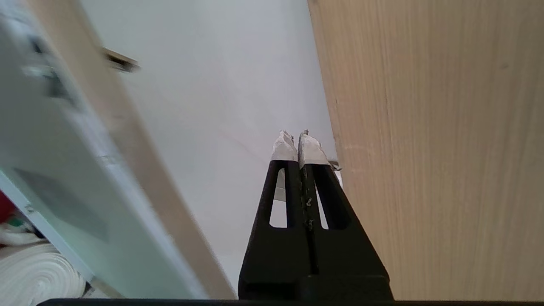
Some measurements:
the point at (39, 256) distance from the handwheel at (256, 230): no handwheel in view
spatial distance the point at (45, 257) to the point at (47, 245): 3.1 cm
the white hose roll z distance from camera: 58.7 cm
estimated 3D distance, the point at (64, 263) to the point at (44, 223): 12.6 cm
